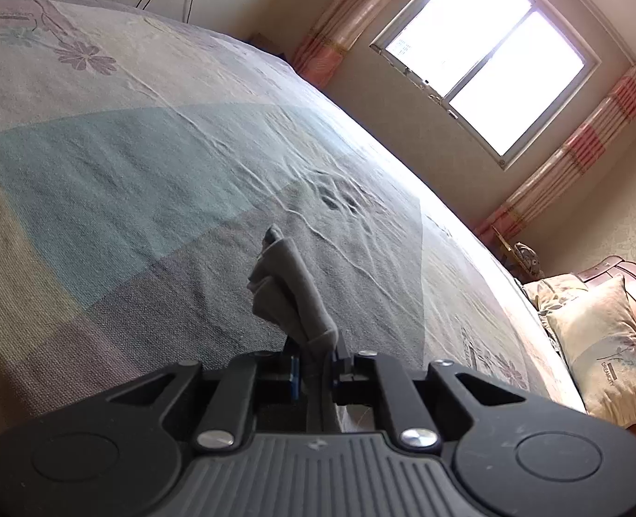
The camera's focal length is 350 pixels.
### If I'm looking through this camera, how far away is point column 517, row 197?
About 230.5 cm from the camera.

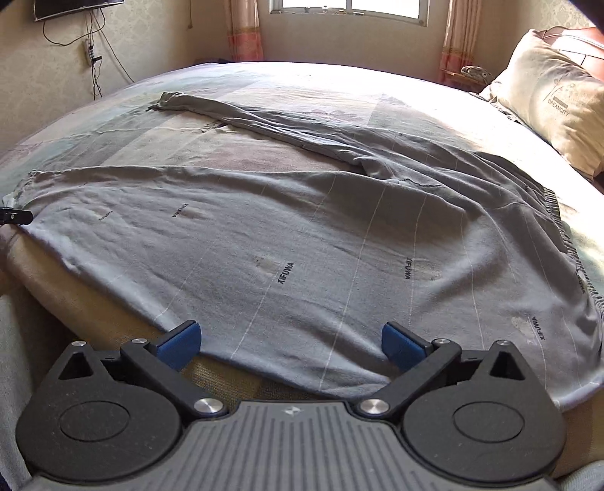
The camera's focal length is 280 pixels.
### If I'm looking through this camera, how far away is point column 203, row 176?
About 26.9 cm from the camera.

